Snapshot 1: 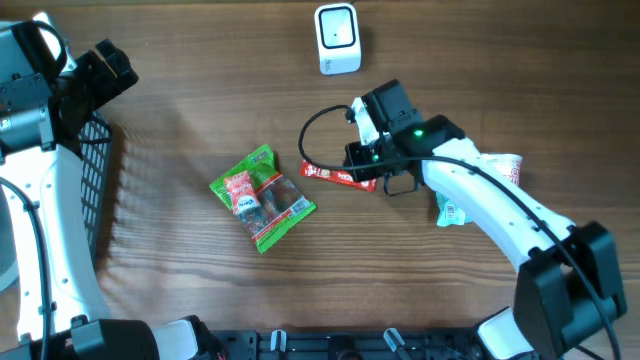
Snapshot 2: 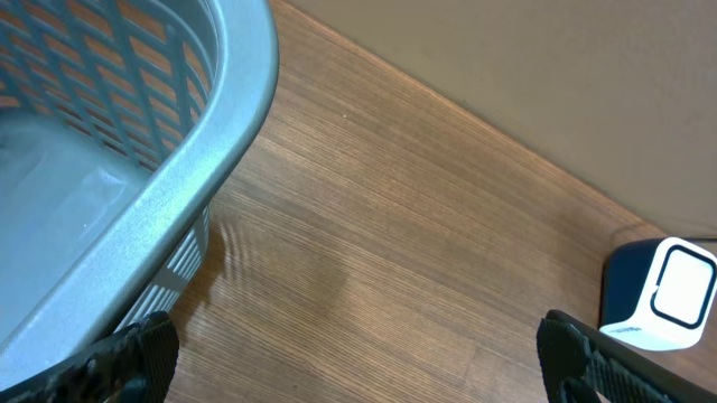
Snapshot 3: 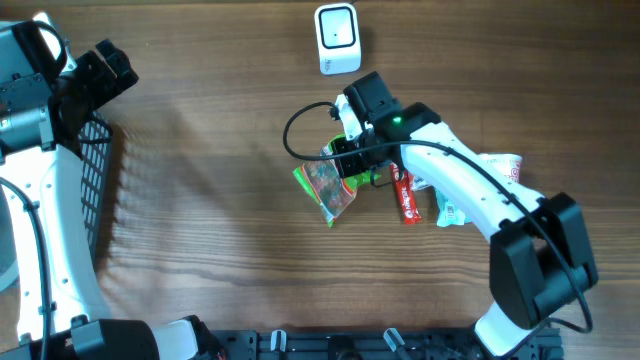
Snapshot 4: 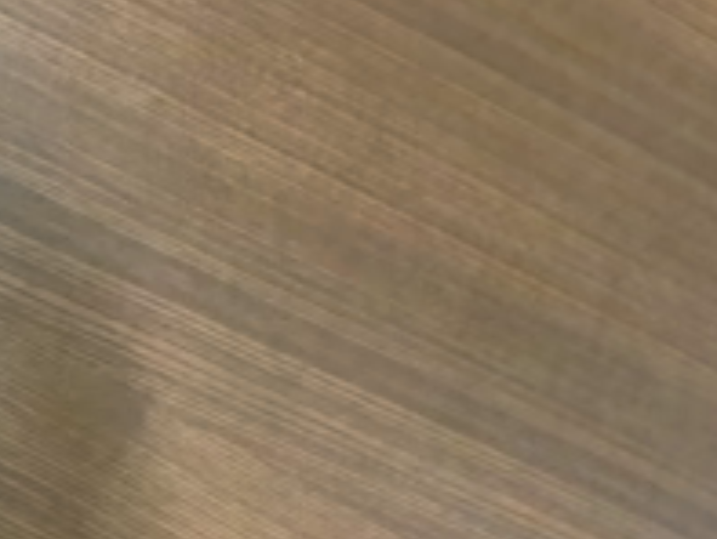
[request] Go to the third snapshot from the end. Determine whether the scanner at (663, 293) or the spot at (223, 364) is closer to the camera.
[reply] The spot at (223, 364) is closer.
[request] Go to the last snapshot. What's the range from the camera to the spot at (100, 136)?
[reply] 0.401 meters.
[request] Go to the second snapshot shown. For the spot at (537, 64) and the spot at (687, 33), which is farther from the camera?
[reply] Looks like the spot at (537, 64).
